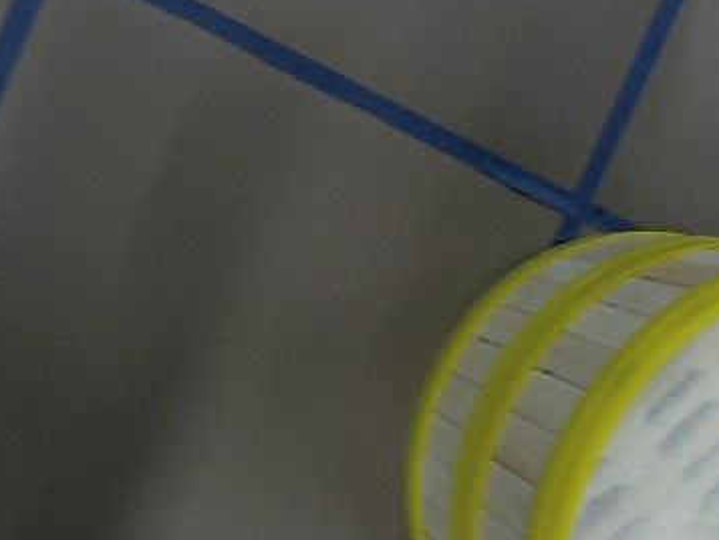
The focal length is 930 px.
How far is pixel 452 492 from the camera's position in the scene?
0.353 metres

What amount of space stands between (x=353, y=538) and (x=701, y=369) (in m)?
0.159

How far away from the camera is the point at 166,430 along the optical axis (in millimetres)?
366

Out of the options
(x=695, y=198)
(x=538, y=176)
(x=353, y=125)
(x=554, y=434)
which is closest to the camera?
(x=554, y=434)

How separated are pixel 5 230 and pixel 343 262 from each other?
131 millimetres

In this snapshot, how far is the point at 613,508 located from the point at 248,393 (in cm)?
14.7

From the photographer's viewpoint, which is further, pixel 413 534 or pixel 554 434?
pixel 413 534

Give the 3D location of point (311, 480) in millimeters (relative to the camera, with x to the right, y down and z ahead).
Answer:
(-20, 87, 387)

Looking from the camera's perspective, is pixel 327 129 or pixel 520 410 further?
pixel 327 129

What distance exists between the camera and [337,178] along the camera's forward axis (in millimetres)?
381

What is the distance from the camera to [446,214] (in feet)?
1.311

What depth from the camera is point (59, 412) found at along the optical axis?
0.352 m

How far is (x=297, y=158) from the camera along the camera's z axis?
0.374 metres

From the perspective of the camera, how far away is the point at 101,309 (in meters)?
0.354

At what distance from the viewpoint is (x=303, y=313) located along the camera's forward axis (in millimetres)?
380

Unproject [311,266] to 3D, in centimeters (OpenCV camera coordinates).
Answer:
(-2.0, -0.1, 38.0)

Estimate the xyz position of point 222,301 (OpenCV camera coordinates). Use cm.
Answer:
(-5.4, 1.2, 36.9)

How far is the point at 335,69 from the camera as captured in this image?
37.6 centimetres

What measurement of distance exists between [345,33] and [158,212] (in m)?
0.104

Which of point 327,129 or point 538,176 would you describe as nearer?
point 327,129

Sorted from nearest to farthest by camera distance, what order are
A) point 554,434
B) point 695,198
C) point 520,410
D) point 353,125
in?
point 554,434 → point 520,410 → point 353,125 → point 695,198

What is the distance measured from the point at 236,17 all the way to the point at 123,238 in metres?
0.096

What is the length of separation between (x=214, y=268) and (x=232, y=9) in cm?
10.1
